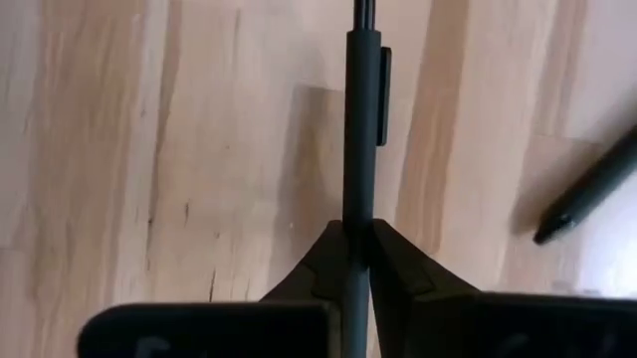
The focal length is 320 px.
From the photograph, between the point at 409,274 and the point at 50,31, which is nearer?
the point at 409,274

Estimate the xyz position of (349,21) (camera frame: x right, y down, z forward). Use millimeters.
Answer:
(9, -55, 111)

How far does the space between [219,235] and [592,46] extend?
150 mm

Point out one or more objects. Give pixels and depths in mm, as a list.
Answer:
- thin dark pen [360, 129]: 94 mm
- clip [383, 89]: 98 mm

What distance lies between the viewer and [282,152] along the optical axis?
0.115m

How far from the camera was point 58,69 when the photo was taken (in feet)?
0.364

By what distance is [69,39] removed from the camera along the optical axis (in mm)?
110

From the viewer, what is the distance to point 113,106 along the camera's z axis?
0.113 m

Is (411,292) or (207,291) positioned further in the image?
(207,291)

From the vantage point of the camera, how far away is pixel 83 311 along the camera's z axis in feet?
0.396

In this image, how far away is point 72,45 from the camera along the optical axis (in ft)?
0.362

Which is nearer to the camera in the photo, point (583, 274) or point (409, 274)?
point (409, 274)

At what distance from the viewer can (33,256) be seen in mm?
118

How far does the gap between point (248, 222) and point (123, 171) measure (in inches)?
1.90

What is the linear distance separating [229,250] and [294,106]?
58mm

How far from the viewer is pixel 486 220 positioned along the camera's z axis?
0.119m

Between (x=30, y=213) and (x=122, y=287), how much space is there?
0.043m

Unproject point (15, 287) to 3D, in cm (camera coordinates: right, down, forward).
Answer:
(-11.6, 4.1, 11.9)
